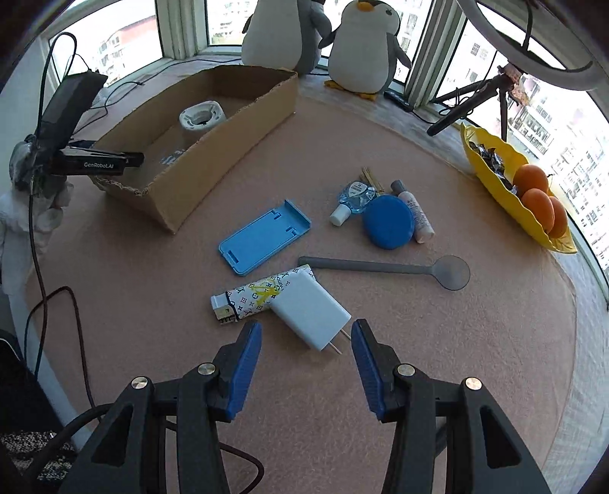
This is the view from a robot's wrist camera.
Q: Suppose the image is mirrored so that its left and right trade places. Is the pale pink tube then on the right or left side?
(1) right
(2) left
A: (2)
Q: To put the flat white charger on the opposite side of the pale pink tube in the camera's view, should it be moved left or right?
(1) right
(2) left
A: (1)
Q: After a left-right flip of the picture, where would the patterned lighter sit relative to the round blue lid: right or left?
(1) right
(2) left
A: (1)
